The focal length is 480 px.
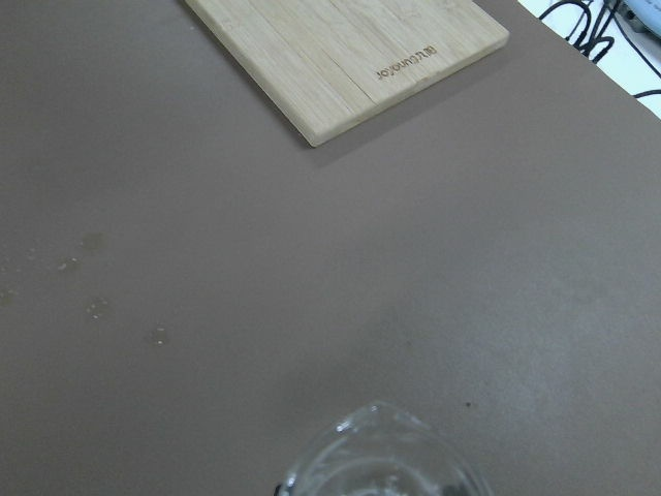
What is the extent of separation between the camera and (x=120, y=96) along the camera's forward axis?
1.315ft

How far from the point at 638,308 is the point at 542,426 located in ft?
0.42

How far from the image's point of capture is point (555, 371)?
0.34 m

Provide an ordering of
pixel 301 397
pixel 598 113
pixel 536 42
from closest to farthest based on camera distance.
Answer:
1. pixel 301 397
2. pixel 598 113
3. pixel 536 42

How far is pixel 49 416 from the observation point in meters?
0.29

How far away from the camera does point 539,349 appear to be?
34.2 centimetres

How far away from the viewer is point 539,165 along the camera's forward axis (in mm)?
418

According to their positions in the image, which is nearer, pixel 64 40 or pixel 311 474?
pixel 311 474

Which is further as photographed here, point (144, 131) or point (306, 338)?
point (144, 131)

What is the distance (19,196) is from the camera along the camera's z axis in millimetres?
349

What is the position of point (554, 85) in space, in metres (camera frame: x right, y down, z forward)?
(0.217, -0.158, 0.467)

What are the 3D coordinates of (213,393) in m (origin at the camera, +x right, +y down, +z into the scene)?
(-0.075, 0.093, 0.304)

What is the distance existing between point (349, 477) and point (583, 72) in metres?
0.44

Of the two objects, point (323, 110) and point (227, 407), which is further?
point (323, 110)

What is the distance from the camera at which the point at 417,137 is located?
41.7 cm

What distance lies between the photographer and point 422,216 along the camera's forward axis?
1.252ft

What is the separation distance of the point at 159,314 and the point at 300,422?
0.12 m

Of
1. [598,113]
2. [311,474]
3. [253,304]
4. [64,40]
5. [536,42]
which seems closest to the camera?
[311,474]

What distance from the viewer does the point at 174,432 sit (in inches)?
11.45

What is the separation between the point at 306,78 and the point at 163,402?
0.28 metres

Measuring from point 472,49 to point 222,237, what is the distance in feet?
0.97

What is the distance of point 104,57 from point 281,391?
0.33 meters

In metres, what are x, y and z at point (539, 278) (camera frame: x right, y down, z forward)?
(0.160, 0.025, 0.368)
